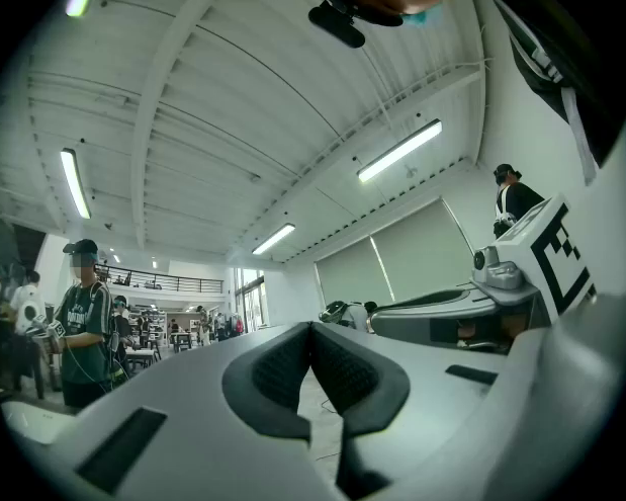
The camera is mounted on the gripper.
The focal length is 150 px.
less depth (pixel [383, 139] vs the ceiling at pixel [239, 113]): the ceiling at pixel [239, 113]
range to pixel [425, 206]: 2.98 metres
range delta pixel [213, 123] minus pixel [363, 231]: -2.56 metres
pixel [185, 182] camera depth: 1.62 metres
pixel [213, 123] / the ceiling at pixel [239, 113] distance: 0.29 metres
